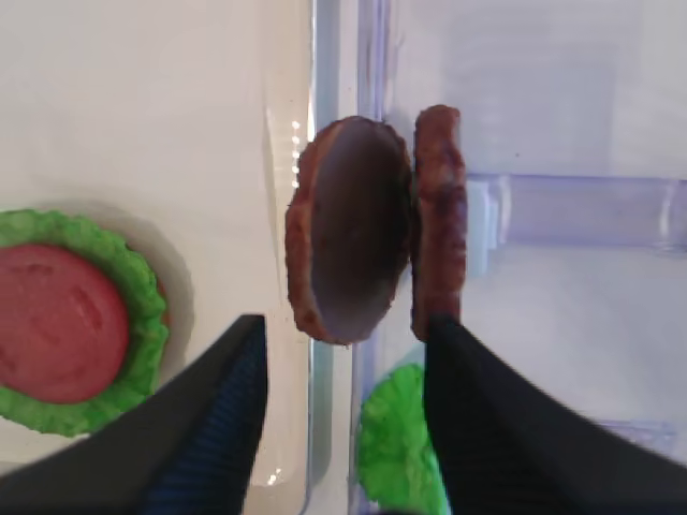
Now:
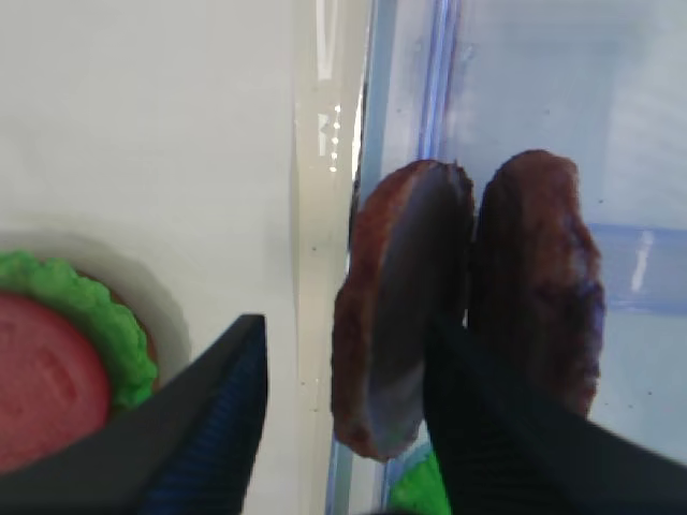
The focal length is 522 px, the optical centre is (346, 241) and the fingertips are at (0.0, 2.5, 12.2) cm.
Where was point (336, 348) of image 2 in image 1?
[288, 250]
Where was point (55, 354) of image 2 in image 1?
[84, 291]
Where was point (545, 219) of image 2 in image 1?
[429, 147]
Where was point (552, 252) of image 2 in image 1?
[430, 167]
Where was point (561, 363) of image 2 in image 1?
[438, 243]
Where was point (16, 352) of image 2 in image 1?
[54, 290]
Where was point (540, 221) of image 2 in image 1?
[426, 149]
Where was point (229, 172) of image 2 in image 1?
[215, 143]
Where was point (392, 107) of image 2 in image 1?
[343, 87]
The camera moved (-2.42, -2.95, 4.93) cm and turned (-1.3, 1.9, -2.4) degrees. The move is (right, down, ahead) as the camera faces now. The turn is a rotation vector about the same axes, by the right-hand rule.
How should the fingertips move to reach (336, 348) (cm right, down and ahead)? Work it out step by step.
Same point in image 1: (288, 250)
Lens distortion: small
With the camera's turn undone = (288, 250) rotated by (1.3, -1.9, 2.4) degrees = (270, 235)
Disparity in y = 235 − 348 = -113 px
Pixels from centre = 235 − 241 = -6 px
Depth = (focal length × move down − pixels from centre × move ahead) ÷ disparity = (522 × (-2.95) − (-6) × 4.93) ÷ (-113) = (-1539.9 − (-29.58)) ÷ (-113) = -1510.32 ÷ (-113) = 13.4 cm
Right of the camera = (x − centre x) × depth ÷ focal length = (336 − 346) × 13.4 ÷ 522 = -0.3 cm
Down from the camera = (y − centre y) × depth ÷ focal length = (348 − 241) × 13.4 ÷ 522 = 2.7 cm
From the fingertips = (right, down, depth) − fingertips = (-0.3, 2.7, 13.4) − (0.0, 2.5, 12.2) = (-0.3, 0.2, 1.2) cm
Between the fingers? maybe
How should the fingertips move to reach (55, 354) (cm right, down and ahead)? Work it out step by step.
Same point in image 1: (84, 291)
Lens distortion: small
With the camera's turn undone = (84, 291) rotated by (1.3, -1.9, 2.4) degrees = (61, 268)
Disparity in y = 268 − 354 = -86 px
Pixels from centre = 268 − 241 = 27 px
Depth = (focal length × move down − pixels from centre × move ahead) ÷ disparity = (522 × (-2.95) − 27 × 4.93) ÷ (-86) = (-1539.9 − 133.11) ÷ (-86) = -1673.01 ÷ (-86) = 19.5 cm
Right of the camera = (x − centre x) × depth ÷ focal length = (55 − 346) × 19.5 ÷ 522 = -10.9 cm
Down from the camera = (y − centre y) × depth ÷ focal length = (354 − 241) × 19.5 ÷ 522 = 4.2 cm
From the fingertips = (right, down, depth) − fingertips = (-10.9, 4.2, 19.5) − (0.0, 2.5, 12.2) = (-10.9, 1.7, 7.3) cm
Between the fingers? no
